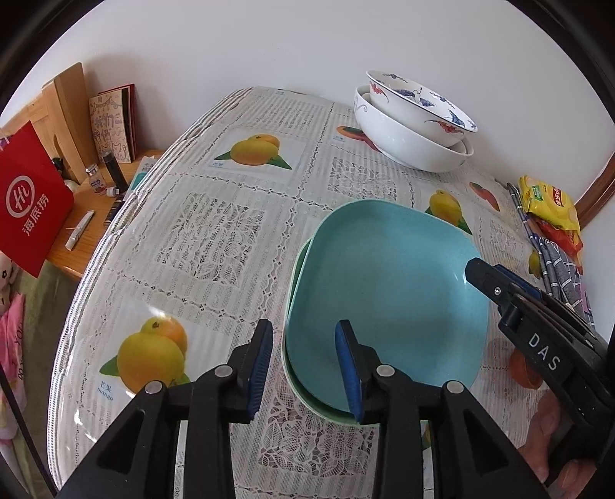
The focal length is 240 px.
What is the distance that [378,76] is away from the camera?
26.8 centimetres

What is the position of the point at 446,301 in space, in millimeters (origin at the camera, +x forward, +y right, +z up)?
(157, 109, -26)

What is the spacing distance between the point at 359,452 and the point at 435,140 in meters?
0.336

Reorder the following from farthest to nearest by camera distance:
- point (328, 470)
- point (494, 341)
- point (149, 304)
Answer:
point (494, 341) → point (149, 304) → point (328, 470)

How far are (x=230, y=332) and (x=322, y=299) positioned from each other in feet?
0.226

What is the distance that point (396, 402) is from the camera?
2.35 inches

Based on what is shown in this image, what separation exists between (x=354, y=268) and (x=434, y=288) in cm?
6.6

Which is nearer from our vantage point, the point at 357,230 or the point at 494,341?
the point at 357,230

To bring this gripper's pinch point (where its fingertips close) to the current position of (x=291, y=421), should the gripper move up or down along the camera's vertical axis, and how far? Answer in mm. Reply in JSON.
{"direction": "down", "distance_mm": 69}

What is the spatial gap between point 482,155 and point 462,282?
434 millimetres

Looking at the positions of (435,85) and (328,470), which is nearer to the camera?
(328,470)

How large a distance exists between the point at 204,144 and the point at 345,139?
190mm

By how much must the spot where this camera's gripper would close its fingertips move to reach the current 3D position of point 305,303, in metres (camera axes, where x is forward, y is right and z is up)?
(0.009, 0.001, 0.014)

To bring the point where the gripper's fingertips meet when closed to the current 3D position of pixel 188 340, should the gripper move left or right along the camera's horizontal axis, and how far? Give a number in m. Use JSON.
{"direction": "left", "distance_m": 0.081}

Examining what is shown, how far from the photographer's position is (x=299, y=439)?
12.9cm

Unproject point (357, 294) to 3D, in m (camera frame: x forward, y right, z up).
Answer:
(0.154, 0.036, -0.018)

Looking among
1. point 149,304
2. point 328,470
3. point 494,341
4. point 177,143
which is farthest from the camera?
point 177,143

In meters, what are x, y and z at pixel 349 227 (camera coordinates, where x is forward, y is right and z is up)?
(0.161, 0.032, 0.028)

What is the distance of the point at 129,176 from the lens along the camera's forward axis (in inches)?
16.84

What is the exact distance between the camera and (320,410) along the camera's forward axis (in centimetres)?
11.1

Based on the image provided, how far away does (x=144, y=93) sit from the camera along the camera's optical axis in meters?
0.349

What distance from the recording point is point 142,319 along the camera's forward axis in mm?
145

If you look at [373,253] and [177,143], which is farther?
[177,143]

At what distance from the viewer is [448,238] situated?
157 millimetres

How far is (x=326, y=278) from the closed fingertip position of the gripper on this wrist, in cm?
3.7

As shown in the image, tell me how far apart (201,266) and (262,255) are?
5.0 cm

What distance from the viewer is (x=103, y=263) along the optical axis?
15.7 cm
